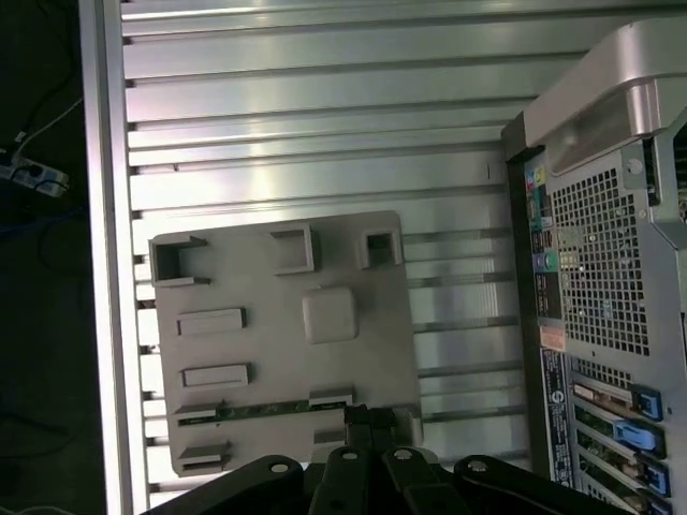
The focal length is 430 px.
### Along the viewing direction, how far away is the spot at column 484, row 465? Answer in a sentence.
The spot at column 484, row 465 is at a depth of 108 mm.

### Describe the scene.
A grey board with raised holders and a square block lies on a ridged, silvery metal surface, with a thin green strip held near its lower edge. An open computer case with a perforated panel and blue clips stands on the right. Black gripper parts reach in from the bottom, and the area to the left is dark with some cables.

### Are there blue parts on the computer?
Yes, blue clips.

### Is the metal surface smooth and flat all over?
No, it has ridges.

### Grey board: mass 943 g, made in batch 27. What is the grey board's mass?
The grey board's mass is 943 g.

### Camera distance of the spot at column 224, row 407? Answer in a sentence.
The distance from the camera to the spot at column 224, row 407 is 362 mm.

### Find the distance between the computer case near column 601, row 269 and the camera. Answer in a sentence.
The computer case near column 601, row 269 sits 270 mm from the camera.

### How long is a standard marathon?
A standard marathon is about 42.2 kilometres long.

### i need the depth for the grey tray near column 280, row 366
Answer in a sentence.
From the look of it, the grey tray near column 280, row 366 is 364 mm from the camera.

